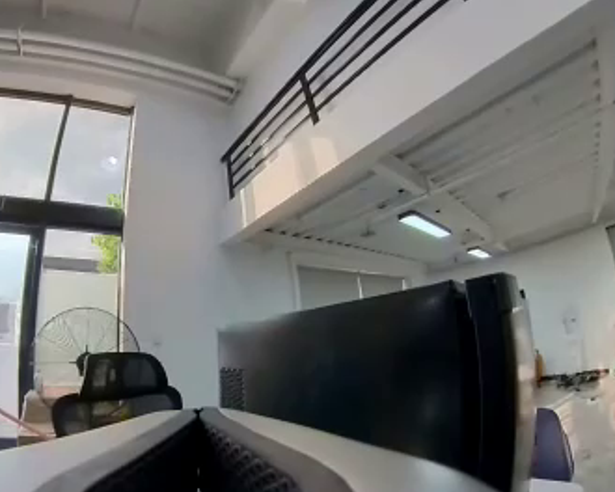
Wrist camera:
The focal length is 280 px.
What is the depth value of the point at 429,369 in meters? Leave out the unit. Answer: 0.22
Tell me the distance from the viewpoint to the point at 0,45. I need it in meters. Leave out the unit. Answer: 1.70
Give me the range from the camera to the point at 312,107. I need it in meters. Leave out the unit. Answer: 2.59
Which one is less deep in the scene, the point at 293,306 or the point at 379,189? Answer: point at 379,189
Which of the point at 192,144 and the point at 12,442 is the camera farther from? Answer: point at 192,144
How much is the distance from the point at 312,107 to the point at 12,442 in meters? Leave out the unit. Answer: 4.37
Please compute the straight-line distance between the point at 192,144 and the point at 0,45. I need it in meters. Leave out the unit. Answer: 2.94
